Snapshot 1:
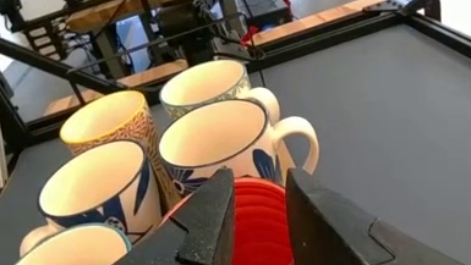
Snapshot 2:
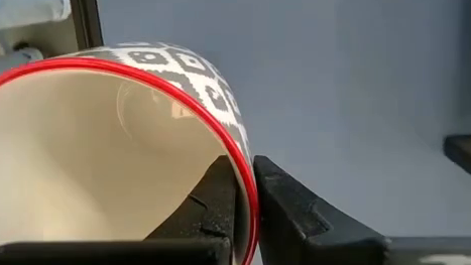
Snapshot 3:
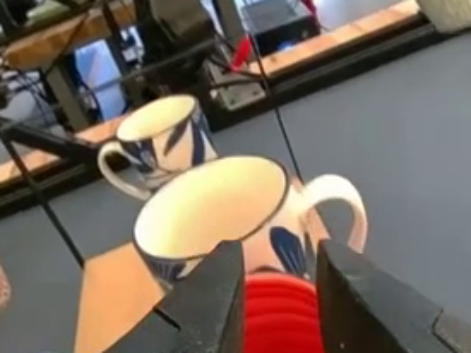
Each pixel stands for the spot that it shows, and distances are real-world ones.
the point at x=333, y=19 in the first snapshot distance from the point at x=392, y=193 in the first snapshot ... 47.0 centimeters
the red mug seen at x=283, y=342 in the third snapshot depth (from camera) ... 23.0 centimeters
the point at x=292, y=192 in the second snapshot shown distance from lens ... 8.0 centimeters
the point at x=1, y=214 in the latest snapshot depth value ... 72.4 centimeters
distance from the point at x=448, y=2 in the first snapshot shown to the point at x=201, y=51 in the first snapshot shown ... 266.3 centimeters
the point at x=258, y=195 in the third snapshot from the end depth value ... 24.2 centimeters
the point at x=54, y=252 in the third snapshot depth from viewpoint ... 60.1 centimeters
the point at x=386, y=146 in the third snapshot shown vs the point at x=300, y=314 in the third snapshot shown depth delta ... 32.2 centimeters
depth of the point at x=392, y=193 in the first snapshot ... 39.6 centimeters
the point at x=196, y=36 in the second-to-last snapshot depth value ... 21.1 centimeters
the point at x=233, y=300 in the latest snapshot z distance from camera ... 8.1 centimeters
